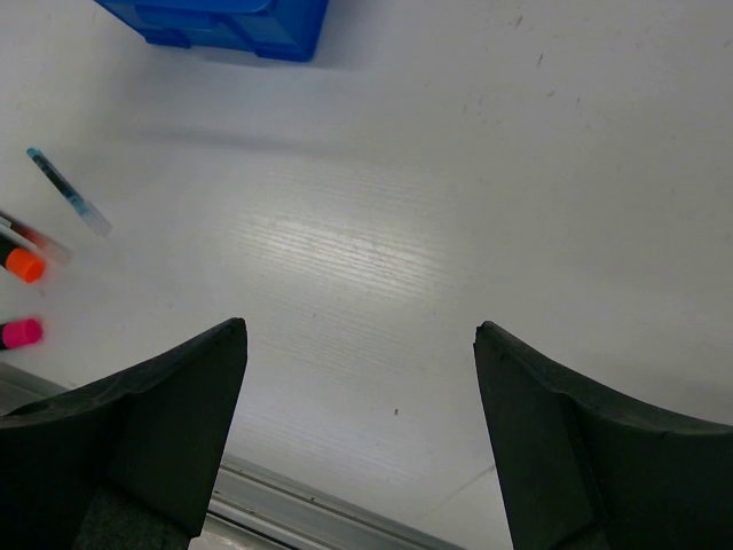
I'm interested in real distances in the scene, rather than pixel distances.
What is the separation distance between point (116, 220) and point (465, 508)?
408 mm

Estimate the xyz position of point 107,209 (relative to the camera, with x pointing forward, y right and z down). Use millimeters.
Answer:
(444, -269, -62)

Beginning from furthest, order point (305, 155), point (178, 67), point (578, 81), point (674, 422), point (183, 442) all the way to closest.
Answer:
point (178, 67), point (305, 155), point (578, 81), point (183, 442), point (674, 422)

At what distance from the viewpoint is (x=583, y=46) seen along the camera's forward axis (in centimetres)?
32.9

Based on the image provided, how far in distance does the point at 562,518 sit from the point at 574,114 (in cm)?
31.5

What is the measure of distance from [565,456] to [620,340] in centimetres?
26.6

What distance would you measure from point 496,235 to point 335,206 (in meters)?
0.133

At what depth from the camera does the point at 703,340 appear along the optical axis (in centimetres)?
29.3

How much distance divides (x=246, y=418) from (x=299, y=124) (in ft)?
0.846

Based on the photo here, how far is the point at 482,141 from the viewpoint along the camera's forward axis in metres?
0.344

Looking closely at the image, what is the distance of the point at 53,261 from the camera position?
1.508 feet

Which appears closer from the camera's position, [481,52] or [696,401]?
[696,401]

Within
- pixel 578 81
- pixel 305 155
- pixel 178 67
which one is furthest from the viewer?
pixel 178 67

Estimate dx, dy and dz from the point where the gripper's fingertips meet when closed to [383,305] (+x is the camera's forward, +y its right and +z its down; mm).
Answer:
(208, 11, 8)

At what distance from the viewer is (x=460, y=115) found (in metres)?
0.351

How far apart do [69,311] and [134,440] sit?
45.3 cm

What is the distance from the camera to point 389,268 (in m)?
0.358

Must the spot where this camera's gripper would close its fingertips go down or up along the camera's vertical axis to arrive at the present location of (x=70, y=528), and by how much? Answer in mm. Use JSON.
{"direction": "down", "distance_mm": 21}

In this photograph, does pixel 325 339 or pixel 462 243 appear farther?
pixel 325 339

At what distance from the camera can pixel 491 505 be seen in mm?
323

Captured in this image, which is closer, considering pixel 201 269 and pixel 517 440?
pixel 517 440

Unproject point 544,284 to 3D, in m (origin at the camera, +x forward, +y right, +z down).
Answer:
(0.324, 0.121, 0.009)

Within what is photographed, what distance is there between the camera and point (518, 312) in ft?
1.075

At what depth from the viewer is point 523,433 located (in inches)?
3.95

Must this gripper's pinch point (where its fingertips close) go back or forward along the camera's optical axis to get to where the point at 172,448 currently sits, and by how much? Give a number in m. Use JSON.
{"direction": "back", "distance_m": 0.052}

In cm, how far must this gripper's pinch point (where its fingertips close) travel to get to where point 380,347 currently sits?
21.0

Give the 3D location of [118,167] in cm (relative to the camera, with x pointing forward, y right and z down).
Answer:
(44.4, -25.7, -10.3)
